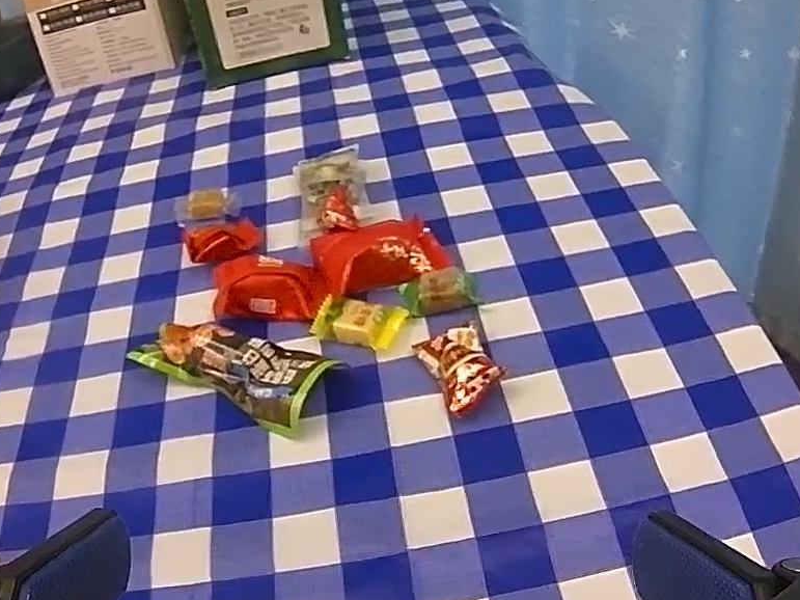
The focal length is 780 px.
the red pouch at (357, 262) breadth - 3.5 centimetres
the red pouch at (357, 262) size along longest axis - 6.7 centimetres
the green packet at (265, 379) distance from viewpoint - 37.2 centimetres
